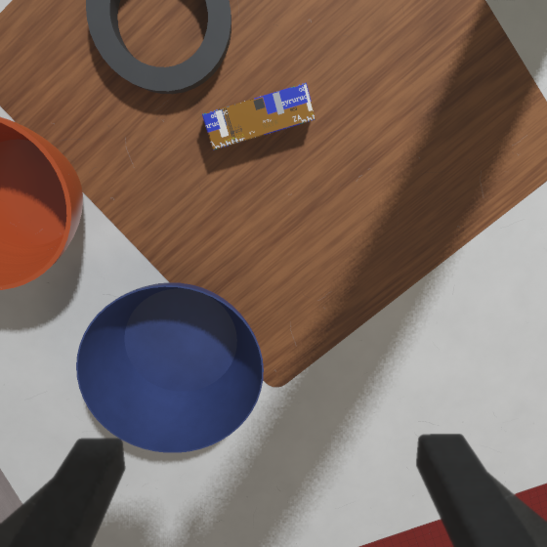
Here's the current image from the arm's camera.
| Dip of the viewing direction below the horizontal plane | 74 degrees |
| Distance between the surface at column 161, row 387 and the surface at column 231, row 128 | 26.5 centimetres |
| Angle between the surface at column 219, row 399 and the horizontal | 67 degrees |
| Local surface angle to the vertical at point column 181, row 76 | 90 degrees |
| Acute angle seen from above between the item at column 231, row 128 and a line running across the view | 16 degrees |
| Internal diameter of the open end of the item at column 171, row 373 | 15.6 centimetres |
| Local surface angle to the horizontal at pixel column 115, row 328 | 66 degrees |
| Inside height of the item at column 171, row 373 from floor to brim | 6.7 centimetres |
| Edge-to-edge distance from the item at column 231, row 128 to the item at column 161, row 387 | 11.5 centimetres |
